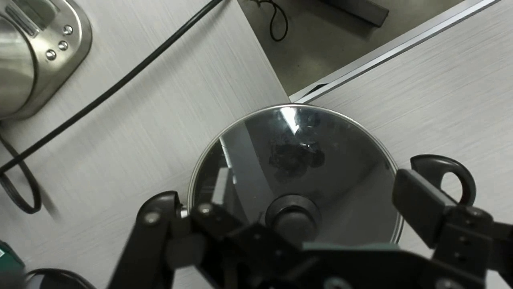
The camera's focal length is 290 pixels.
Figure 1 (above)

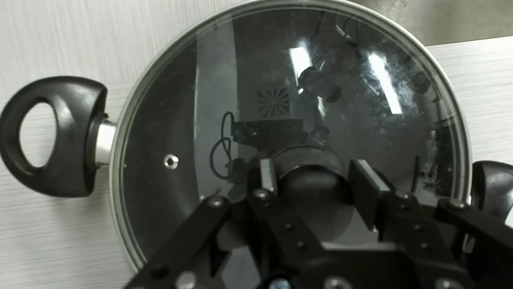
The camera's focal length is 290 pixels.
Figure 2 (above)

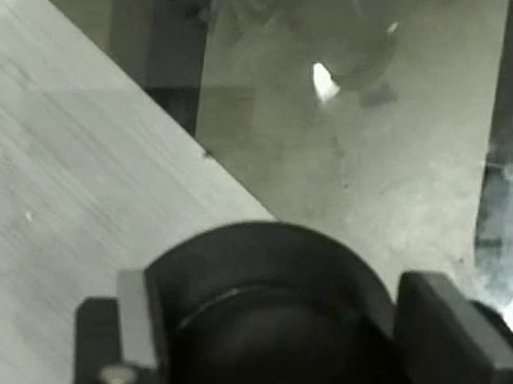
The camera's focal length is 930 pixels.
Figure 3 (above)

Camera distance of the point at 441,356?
6.1 inches.
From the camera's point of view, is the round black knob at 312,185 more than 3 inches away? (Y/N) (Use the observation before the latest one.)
Y.
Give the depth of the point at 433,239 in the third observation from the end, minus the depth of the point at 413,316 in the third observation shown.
-1.7 inches.
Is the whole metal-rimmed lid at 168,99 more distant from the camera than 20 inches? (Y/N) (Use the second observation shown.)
N.
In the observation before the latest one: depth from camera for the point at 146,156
7.8 inches.
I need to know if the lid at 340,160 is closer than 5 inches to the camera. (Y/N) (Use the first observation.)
N.
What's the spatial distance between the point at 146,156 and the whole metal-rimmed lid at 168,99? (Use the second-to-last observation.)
1.6 inches.
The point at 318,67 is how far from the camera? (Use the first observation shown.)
51.1 inches.
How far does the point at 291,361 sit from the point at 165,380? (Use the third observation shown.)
1.2 inches.
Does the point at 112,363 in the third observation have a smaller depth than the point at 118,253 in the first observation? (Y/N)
Y.
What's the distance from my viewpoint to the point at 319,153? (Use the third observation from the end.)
12.3 inches.
